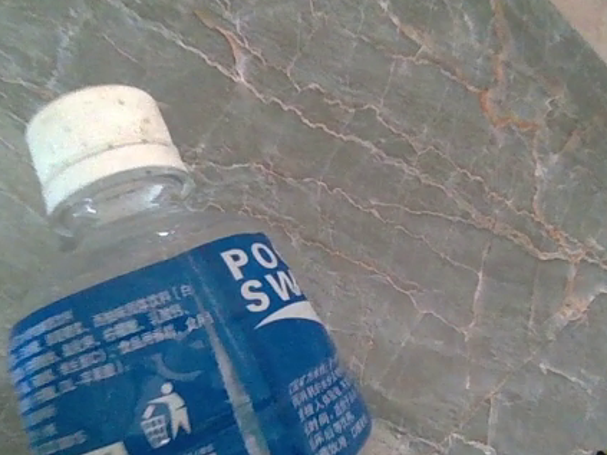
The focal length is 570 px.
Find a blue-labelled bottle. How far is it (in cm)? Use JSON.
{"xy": [197, 421], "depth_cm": 9.1}
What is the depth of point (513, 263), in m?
0.189
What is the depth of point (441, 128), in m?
0.182
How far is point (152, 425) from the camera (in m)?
0.090
